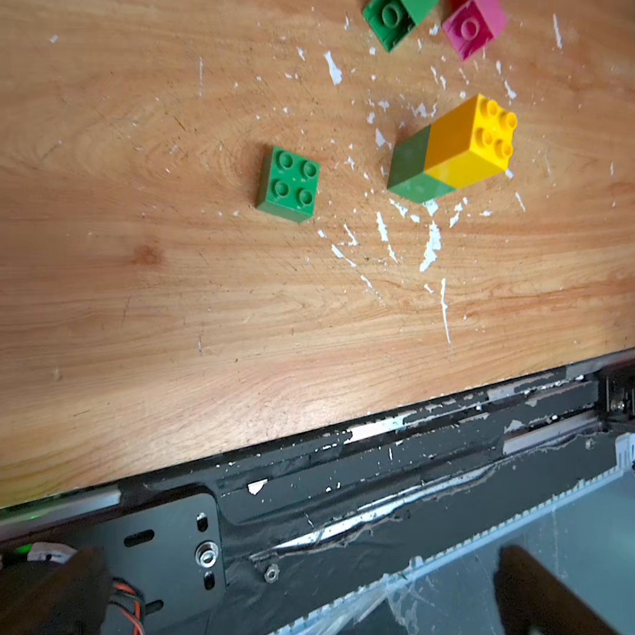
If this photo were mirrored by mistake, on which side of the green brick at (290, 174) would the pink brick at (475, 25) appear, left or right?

left

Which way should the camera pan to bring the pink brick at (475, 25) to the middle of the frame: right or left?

right

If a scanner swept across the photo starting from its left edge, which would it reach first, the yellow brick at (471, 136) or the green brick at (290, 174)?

the green brick

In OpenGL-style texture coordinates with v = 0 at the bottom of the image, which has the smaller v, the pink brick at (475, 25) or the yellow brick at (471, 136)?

the yellow brick

